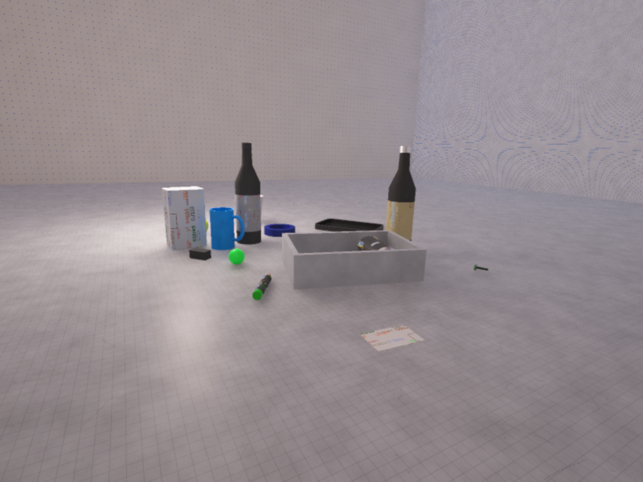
- Depth to the bottle @ (x=402, y=198), please. Use a full sentence.
- In this image, the depth of the bottle @ (x=402, y=198) is roughly 38.5 inches.
- hey which is further back, the marker @ (x=261, y=287) or pixel (x=171, y=223)
Use a full sentence.
- As for the marker @ (x=261, y=287) and pixel (x=171, y=223), the farther away is pixel (x=171, y=223).
- In three-dimensional space, how far apart are the ball @ (x=236, y=256) and the box @ (x=184, y=217)? Use a full sentence.
- The ball @ (x=236, y=256) and the box @ (x=184, y=217) are 9.6 inches apart.
